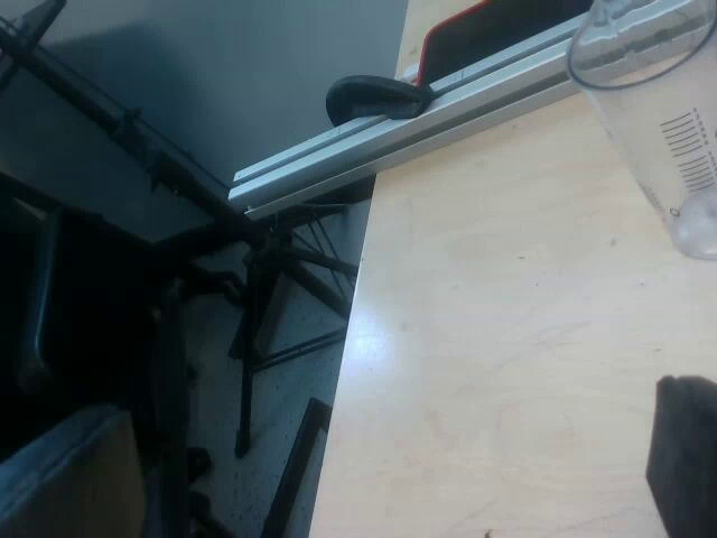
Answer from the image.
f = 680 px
| viewer distance to pixel (393, 192) | 17.8 in |
| viewer distance to the speckled floor located at (286, 387) | 62.4 in |
| viewer distance to the black tripod located at (249, 336) | 67.1 in |
| viewer distance to the aluminium rail located at (448, 111) | 16.9 in |
